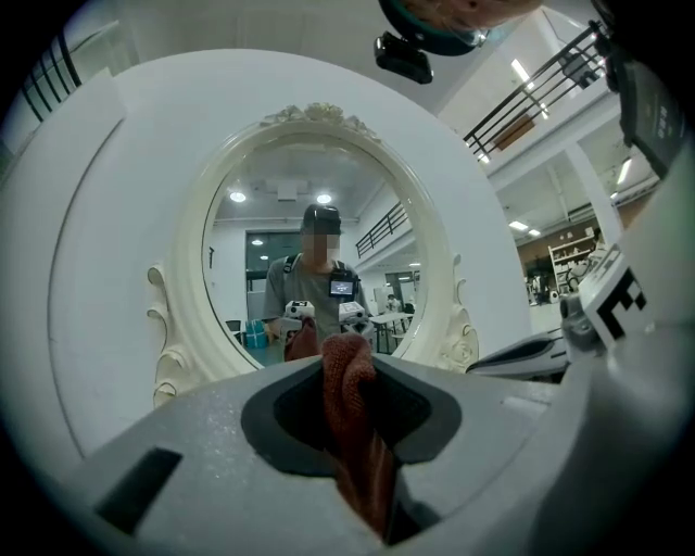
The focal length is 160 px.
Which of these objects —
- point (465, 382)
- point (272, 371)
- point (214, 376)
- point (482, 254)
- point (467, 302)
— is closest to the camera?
point (465, 382)

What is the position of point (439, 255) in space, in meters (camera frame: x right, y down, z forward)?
(0.217, -0.046, 0.360)

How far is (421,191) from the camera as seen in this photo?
37.3cm

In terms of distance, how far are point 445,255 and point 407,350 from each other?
0.242m

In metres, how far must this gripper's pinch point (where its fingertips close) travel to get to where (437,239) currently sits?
0.360

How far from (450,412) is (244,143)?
1.476ft

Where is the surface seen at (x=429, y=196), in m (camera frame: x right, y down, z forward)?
(0.212, -0.207, 0.378)

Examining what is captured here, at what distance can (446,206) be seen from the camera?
391 millimetres

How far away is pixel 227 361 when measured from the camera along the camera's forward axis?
0.514ft

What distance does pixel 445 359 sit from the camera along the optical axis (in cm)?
27.4

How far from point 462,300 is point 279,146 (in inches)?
21.17

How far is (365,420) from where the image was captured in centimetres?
7.5

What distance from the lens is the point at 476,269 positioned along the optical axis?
0.364 m

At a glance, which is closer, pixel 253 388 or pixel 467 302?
pixel 253 388

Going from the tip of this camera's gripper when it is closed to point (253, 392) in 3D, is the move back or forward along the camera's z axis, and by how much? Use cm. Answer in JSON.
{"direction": "back", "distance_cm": 5.4}

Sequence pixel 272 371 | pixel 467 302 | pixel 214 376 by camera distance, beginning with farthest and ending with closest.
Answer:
pixel 467 302 > pixel 214 376 > pixel 272 371

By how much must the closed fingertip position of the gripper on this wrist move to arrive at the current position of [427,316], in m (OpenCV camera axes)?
(0.141, 0.025, 0.177)

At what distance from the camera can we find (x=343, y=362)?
0.089m

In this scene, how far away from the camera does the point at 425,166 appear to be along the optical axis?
1.337ft

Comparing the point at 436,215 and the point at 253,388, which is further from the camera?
the point at 436,215

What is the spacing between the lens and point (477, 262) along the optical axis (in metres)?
0.374

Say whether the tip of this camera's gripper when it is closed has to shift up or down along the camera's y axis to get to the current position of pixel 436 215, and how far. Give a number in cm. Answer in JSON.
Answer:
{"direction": "up", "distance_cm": 20.4}

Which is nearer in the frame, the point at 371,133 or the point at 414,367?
the point at 414,367

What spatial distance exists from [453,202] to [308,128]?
439 mm

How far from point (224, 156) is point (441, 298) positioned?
0.533 meters

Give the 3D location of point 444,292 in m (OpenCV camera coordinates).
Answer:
(0.204, 0.038, 0.318)

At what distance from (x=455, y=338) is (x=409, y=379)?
0.307 metres
